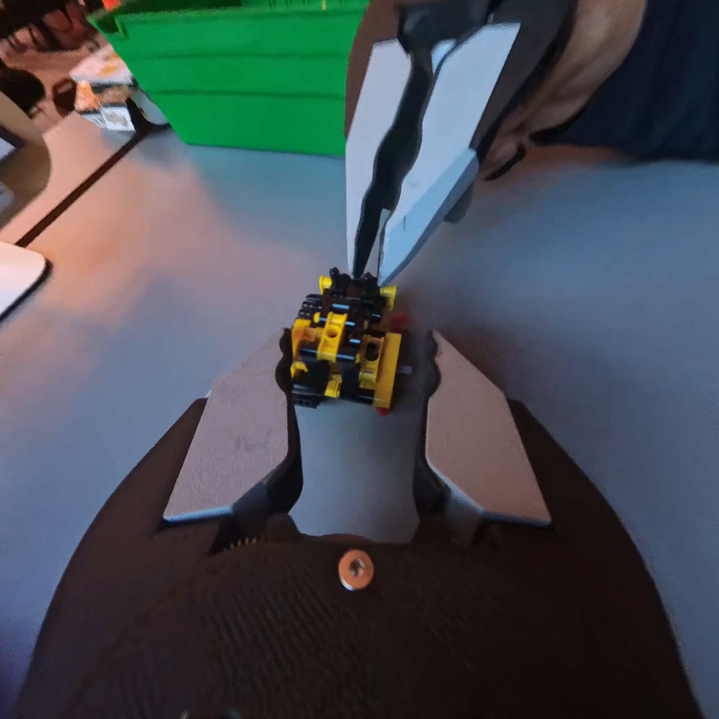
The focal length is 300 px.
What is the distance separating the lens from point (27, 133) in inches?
8.97

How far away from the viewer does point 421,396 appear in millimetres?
173

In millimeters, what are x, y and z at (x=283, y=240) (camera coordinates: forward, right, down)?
(250, -63, -98)

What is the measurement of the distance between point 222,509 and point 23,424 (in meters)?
0.239

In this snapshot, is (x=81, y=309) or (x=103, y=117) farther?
(x=103, y=117)

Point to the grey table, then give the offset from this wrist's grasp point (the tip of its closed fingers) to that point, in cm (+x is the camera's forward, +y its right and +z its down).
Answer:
[564,311], offset (3.3, 12.6, -1.5)

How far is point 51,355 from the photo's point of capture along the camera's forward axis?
225 millimetres

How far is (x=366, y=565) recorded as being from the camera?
0.169ft

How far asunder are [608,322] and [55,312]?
0.401 meters

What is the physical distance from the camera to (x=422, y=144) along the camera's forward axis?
0.125 metres

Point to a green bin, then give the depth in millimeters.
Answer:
[249, 97], 268 millimeters

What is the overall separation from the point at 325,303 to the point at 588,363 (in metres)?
0.149

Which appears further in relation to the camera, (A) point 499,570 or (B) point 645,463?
(B) point 645,463

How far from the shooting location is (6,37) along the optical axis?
1.130 m

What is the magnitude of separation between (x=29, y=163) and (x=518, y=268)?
1.202 feet

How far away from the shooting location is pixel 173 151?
1.122 ft

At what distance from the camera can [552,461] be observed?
72 mm

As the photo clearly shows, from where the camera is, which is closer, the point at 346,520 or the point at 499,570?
the point at 499,570

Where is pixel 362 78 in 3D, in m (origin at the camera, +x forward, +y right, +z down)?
(0.141, 0.001, -0.131)
